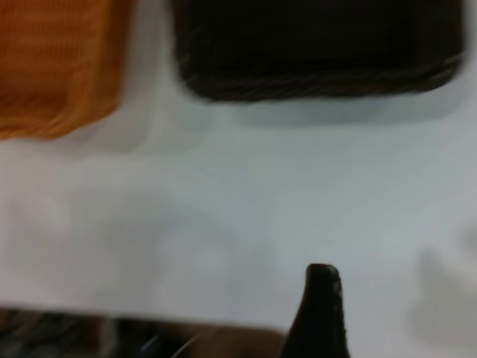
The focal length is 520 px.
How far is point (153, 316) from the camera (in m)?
0.460
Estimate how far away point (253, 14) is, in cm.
45.2
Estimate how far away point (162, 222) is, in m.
0.467
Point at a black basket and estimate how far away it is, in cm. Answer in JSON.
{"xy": [319, 24], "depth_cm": 43.8}
